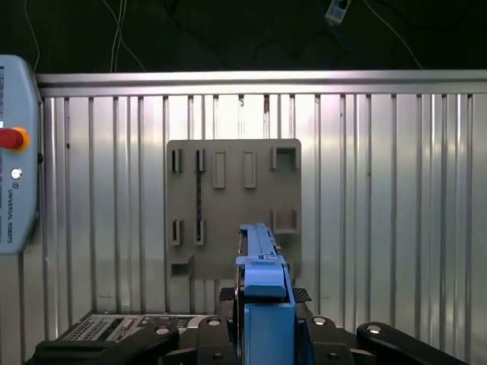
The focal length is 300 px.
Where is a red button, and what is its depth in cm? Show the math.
Location: (14, 144)
Endpoints: (11, 129), (11, 149)
Size in pixels = 149 − 129 = 20 px
Physical size ≈ 2.8 cm
Depth = focal length × physical size ÷ size in pixels = 300 × 2.8 ÷ 20 = 42.0 cm
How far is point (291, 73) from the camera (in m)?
0.473
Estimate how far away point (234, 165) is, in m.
0.468
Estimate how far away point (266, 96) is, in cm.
47.9
